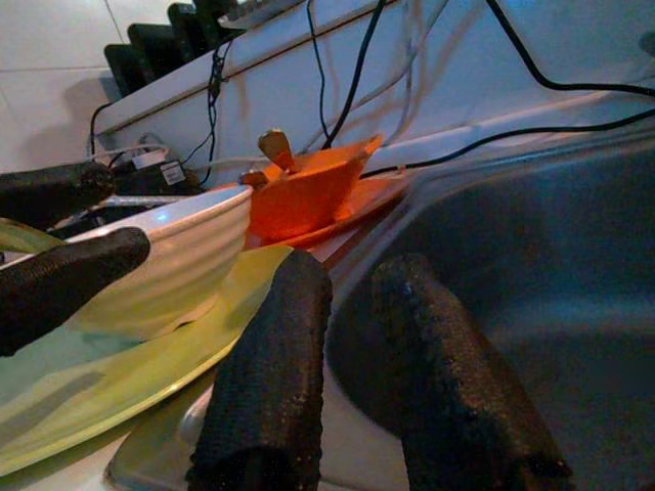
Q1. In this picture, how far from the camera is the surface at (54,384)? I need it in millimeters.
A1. 228 millimeters

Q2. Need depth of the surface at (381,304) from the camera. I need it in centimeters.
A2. 9.7 centimeters

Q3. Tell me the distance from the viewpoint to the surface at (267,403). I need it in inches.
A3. 2.3 inches

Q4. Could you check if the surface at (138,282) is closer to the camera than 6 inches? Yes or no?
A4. No

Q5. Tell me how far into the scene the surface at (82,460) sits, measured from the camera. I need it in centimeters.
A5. 16.6 centimeters

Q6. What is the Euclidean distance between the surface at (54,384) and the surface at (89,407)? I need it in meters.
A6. 0.051 meters

